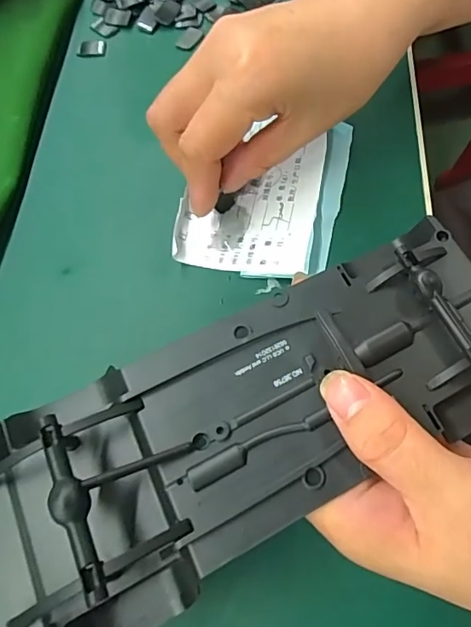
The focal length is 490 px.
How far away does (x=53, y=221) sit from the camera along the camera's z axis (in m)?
0.254

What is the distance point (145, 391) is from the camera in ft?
0.548

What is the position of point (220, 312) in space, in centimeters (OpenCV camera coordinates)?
(-0.4, -0.2, 22.8)

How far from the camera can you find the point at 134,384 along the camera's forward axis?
168mm

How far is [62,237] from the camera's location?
0.823 feet

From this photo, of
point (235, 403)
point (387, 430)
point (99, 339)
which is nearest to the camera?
point (387, 430)

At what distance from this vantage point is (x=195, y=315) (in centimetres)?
23.0

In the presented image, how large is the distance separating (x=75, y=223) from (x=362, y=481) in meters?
0.183

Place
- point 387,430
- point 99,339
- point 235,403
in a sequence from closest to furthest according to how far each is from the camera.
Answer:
point 387,430 → point 235,403 → point 99,339

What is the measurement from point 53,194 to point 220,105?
117mm

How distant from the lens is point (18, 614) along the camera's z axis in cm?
15.5

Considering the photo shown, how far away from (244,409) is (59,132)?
0.195 meters

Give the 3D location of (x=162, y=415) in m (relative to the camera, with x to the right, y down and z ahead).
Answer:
(-0.021, 0.031, 0.166)

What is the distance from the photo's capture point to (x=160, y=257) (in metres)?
0.242

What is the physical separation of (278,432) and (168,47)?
235 mm

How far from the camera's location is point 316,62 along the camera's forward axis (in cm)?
17.4

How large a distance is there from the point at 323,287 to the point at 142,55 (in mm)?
200

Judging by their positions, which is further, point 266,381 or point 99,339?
point 99,339

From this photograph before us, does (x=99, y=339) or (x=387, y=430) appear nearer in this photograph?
(x=387, y=430)

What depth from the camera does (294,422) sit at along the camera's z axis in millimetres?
158

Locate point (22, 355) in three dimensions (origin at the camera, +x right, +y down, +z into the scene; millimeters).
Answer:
(-87, 16, 230)

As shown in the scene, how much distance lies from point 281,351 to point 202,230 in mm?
95
